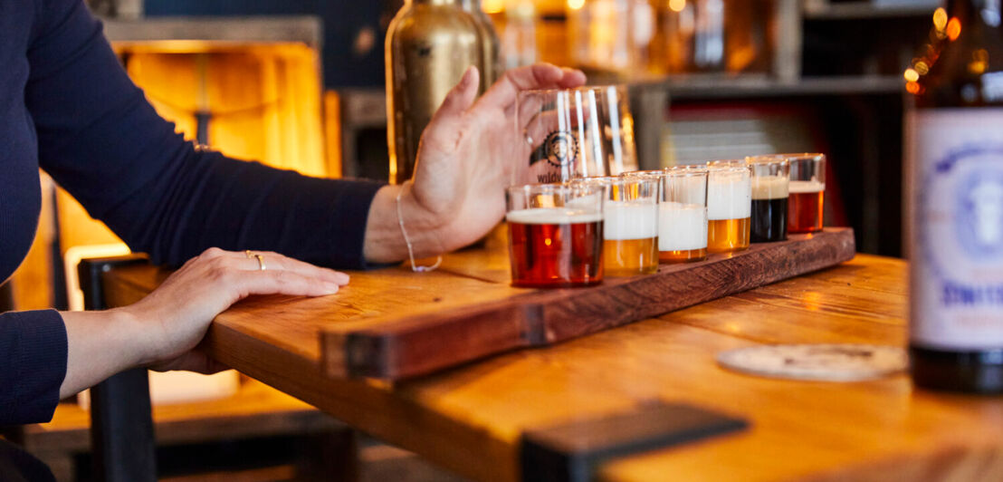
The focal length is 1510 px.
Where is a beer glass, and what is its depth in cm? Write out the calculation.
Location: (574, 133)
Endpoints: (522, 142), (633, 124)
Apparent size = sqrt((633 - 522)**2 + (142 - 124)**2) = 112 px
Actual size ~ 7.6 cm
Distance from the camera = focal length * actual size / apparent size = 1510 * 7.6 / 112 = 102.5 cm
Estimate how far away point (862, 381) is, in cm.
69.7
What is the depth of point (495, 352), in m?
0.757
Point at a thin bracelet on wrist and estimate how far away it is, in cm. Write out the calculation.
Location: (409, 239)
Endpoints: (397, 191), (424, 272)
Apparent size = sqrt((424 - 397)**2 + (272 - 191)**2) = 85 px
Actual size ~ 6.0 cm
Distance from the camera = focal length * actual size / apparent size = 1510 * 6.0 / 85 = 106.6 cm
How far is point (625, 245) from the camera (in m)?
0.856
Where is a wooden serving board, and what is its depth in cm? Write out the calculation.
Location: (557, 308)
Endpoints: (320, 352), (854, 248)
Apparent size = sqrt((854 - 320)**2 + (352 - 248)**2) = 544 px
Actual size ~ 28.2 cm
Distance from the camera = focal length * actual size / apparent size = 1510 * 28.2 / 544 = 78.3 cm
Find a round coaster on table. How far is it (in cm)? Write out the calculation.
Location: (817, 361)
Endpoints: (717, 361), (908, 362)
Apparent size = sqrt((908 - 717)**2 + (362 - 361)**2) = 191 px
Actual size ~ 9.1 cm
Distance from the camera = focal length * actual size / apparent size = 1510 * 9.1 / 191 = 71.9 cm
